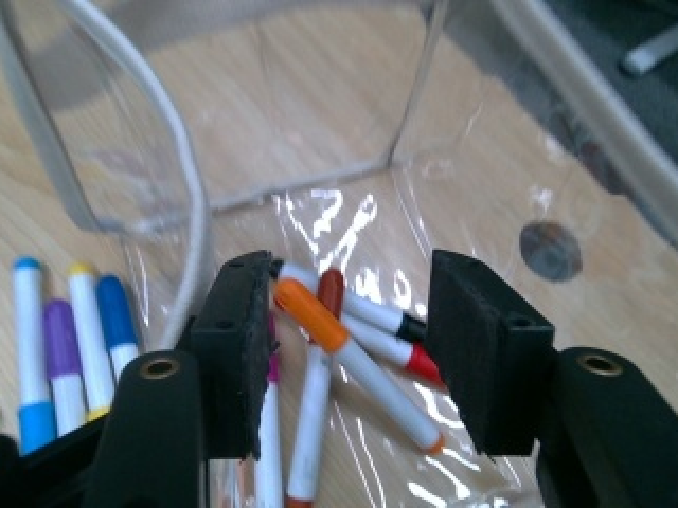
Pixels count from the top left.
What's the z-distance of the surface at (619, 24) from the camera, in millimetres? 1504 millimetres
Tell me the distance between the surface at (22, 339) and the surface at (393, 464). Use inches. 8.8 inches
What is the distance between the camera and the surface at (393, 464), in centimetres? 26.9 centimetres
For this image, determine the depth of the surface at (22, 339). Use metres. 0.246 metres
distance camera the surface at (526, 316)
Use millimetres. 76 millimetres
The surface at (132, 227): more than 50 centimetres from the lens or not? No
